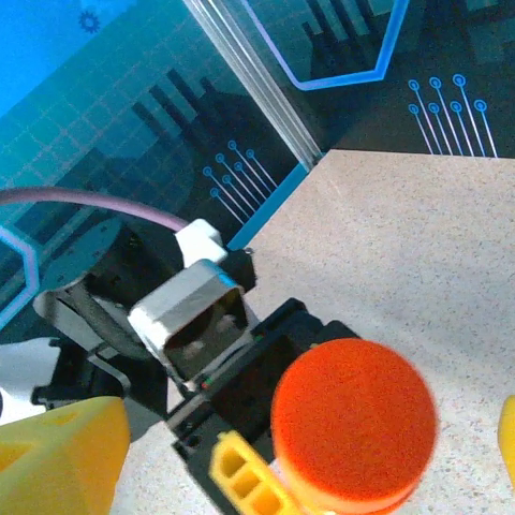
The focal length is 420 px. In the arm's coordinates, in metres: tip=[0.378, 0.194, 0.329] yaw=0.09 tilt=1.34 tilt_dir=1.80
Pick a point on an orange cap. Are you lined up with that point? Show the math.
Orange cap: at (353, 412)
Going straight down, the gripper lands at: (373, 469)
Gap right in the image ≈ -0.003 m
Gap up in the image ≈ 0.015 m
Image right, in the arm's axes = (cos(yaw), sin(yaw)) = (cos(0.09), sin(0.09)) = (0.996, 0.090)
Image up, in the arm's axes = (-sin(yaw), cos(yaw)) = (-0.090, 0.996)
Move = gap right × image right + gap up × image up = -0.003 × (0.996, 0.090) + 0.015 × (-0.090, 0.996) = (-0.004, 0.015) m
Target = tip + move = (0.378, 0.194) + (-0.004, 0.015) = (0.374, 0.209) m
Distance to move = √((-0.004)² + 0.015²) = 0.016 m
Lined up (within 0.02 m)? 0.016 < 0.02, so yes
